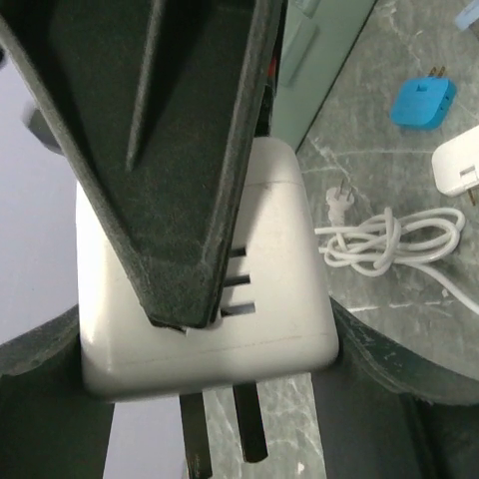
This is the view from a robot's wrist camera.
1. Which side of the gripper, left or right, faces away from the white adapter @ (x=470, y=165) in the camera image? Return JSON.
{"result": "left"}
2. If a loop walks image rows from top to bottom, which of the white cube plug @ (x=280, y=274) or the white adapter @ (x=470, y=165) does it hit last? Return JSON.
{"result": "the white cube plug"}
3. Were the two exactly the same model, which would appear tinier in this gripper's view, the white cube plug @ (x=280, y=274) or the small blue adapter @ (x=422, y=102)? Return JSON.
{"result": "the small blue adapter"}
4. Asked to hand over the left-hand one of the two as seen in the picture, which would you give, the white adapter @ (x=470, y=165) or the white cube plug @ (x=280, y=274)? Return JSON.
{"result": "the white cube plug"}
5. With x counting up from the image's left edge, would assigning the white cube plug @ (x=280, y=274)'s x to the small blue adapter @ (x=422, y=102) by mistake give an x that is too small or too large? Return JSON.
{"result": "too small"}
6. After spinning the image a half circle, would the small blue adapter @ (x=422, y=102) lie left or right of centre? Return JSON.
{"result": "left"}
